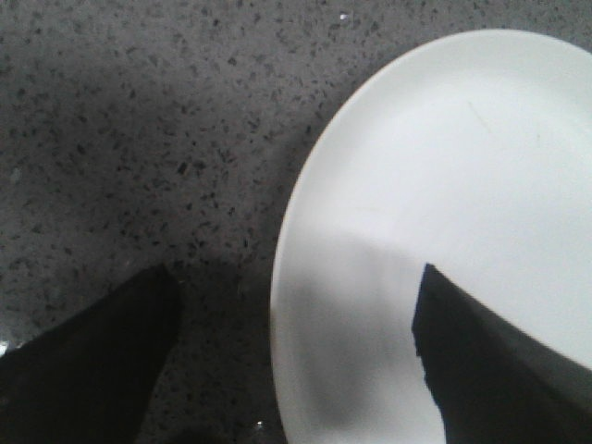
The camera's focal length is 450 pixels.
is the point at column 205, row 259 more distant from the lens than the point at column 524, row 256
(Y/N)
Answer: N
Checking: how far is the point at column 28, row 39 from my camera right now? Roughly is fine. Tell me briefly.
Answer: It's roughly 13 cm from the lens.
The point at column 190, row 32 is how far from the camera? Roughly is fine. Tell me briefly.
Answer: Somewhere near 14 cm.
Say whether the point at column 430, row 225 is located less than 6.4 cm from the camera that shot this. (Y/N)
Answer: N
Please report the distance between the lens and the point at column 413, row 372. Roughly is fine. Tell me briefly.
Answer: 15 cm.
What distance separates the point at column 123, row 183 from the camera? Roughly is fine. Tell me briefly.
Answer: That's 13 cm.
What's the spatial distance between the point at column 123, row 183 and the point at column 190, row 32? Roughly is fine. Tell me briefly.
Answer: Close to 5 cm.
